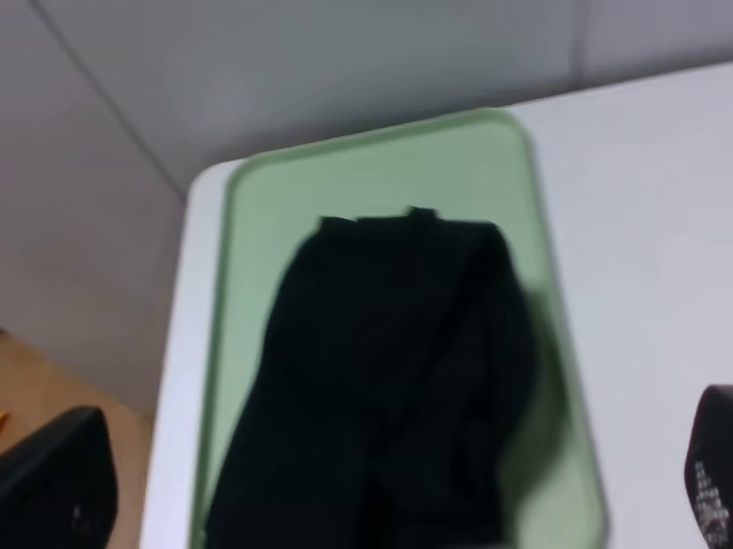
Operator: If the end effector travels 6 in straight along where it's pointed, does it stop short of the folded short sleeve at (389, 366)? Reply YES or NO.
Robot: YES
